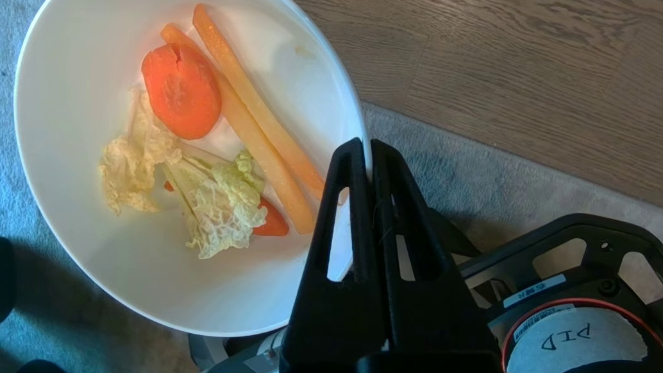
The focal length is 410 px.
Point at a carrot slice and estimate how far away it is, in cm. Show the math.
Pixel: (179, 79)
Edge pixels: (168, 44), (196, 138)
Size in the image = sqrt((196 - 168)**2 + (138 - 44)**2) = 98 px
Real size ~ 3.5 cm
Depth = focal length * real size / size in the image = 410 * 3.5 / 98 = 14.6 cm
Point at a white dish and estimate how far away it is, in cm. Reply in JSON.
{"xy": [222, 296], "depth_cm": 15.1}
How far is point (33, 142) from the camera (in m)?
0.13
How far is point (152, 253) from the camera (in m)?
0.16
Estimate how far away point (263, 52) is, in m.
0.14
